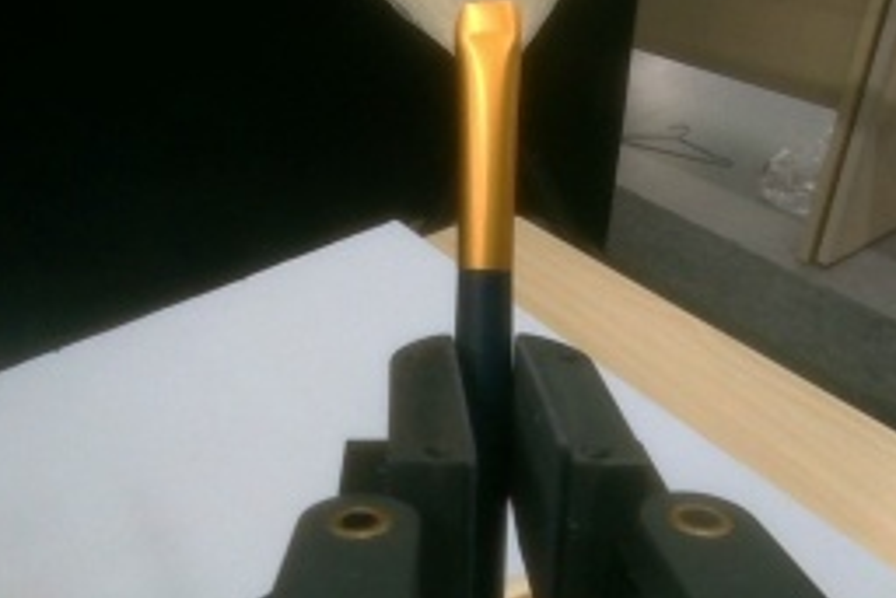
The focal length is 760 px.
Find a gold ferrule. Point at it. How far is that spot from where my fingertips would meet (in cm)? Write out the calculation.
Where the fingertips would meet: at (471, 394), depth ~ 11.2 cm
Gold ferrule: at (488, 33), depth ~ 8.4 cm
Forward = object depth - fingertip depth = 8.4 - 11.2 = -2.8 cm
Right of the fingertips ~ 0.0 cm
Down from the fingertips ~ -4.2 cm
Total distance = sqrt(forward**2 + right**2 + down**2) = sqrt((-2.8)**2 + 0.0**2 + (-4.2)**2) = 5.0 cm
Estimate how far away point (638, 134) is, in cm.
227.5
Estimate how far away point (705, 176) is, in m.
2.058
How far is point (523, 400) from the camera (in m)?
0.087
